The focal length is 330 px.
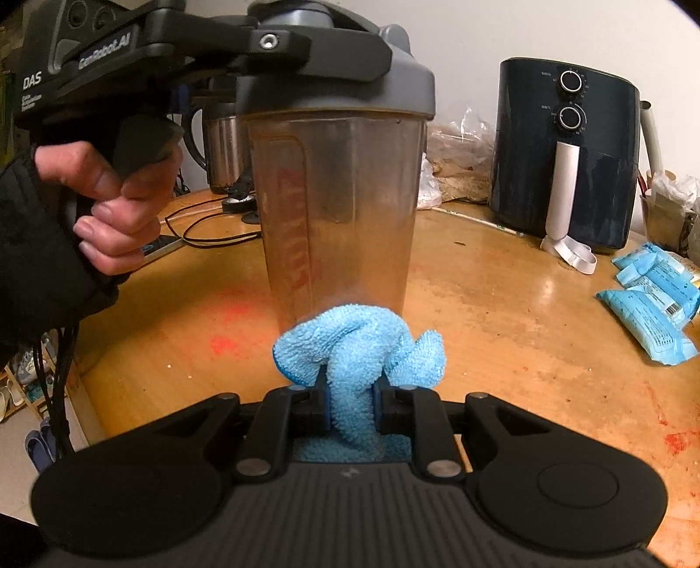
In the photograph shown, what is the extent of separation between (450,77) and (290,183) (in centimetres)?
92.4

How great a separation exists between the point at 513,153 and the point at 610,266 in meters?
0.227

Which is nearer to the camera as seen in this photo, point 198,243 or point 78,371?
point 78,371

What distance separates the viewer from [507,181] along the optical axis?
1.464 feet

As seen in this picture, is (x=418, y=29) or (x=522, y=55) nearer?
(x=522, y=55)

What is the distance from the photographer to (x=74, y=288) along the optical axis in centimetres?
13.8

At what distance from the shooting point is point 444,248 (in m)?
0.393

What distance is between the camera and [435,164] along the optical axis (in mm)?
699

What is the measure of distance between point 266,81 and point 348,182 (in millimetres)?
51

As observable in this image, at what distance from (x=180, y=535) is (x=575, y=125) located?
51.5 centimetres

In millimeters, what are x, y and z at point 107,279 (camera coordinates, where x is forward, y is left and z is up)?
(161, 150, 10)

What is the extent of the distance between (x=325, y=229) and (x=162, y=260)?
1.101 feet

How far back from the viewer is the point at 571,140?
1.097 ft

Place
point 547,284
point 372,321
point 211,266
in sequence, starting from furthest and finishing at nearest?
1. point 211,266
2. point 547,284
3. point 372,321

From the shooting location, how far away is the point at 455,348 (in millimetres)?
225

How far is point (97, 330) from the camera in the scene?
9.36 inches

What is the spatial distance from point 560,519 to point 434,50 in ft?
3.490

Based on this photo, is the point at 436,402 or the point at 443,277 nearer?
the point at 436,402

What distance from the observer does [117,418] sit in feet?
0.521

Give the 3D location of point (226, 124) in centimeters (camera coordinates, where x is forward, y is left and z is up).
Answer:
(64.0, 28.3, 39.6)

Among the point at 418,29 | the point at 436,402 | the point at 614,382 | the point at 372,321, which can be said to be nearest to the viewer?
the point at 436,402

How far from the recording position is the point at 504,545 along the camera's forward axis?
0.033 meters

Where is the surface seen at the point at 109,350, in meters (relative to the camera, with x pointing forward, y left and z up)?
(0.216, 0.202, -0.047)
